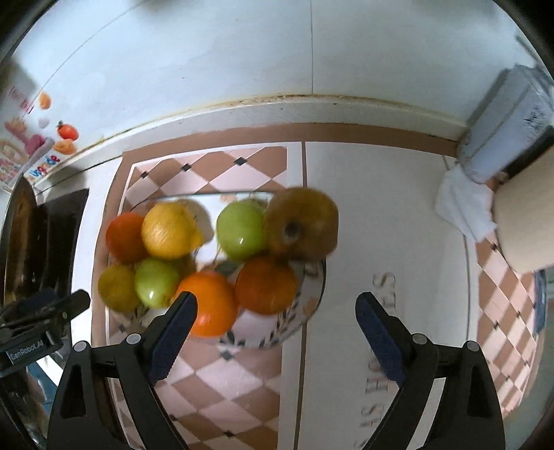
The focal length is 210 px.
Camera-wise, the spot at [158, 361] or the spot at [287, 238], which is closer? the spot at [158, 361]
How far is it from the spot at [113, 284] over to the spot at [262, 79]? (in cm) 29.9 centimetres
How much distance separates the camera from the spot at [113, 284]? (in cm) 17.9 centimetres
